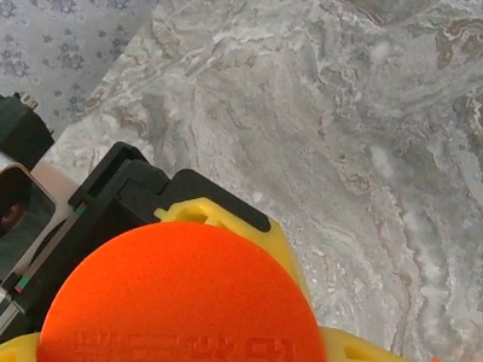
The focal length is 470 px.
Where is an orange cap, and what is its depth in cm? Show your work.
Location: (180, 352)
Edges: (39, 348), (323, 348)
Size in the image = 323 - 39 = 284 px
Actual size ≈ 4.7 cm
Depth = focal length * actual size / size in the image = 470 * 4.7 / 284 = 7.8 cm
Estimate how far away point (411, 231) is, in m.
0.348
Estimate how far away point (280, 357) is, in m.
0.076
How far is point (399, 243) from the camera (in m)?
0.350
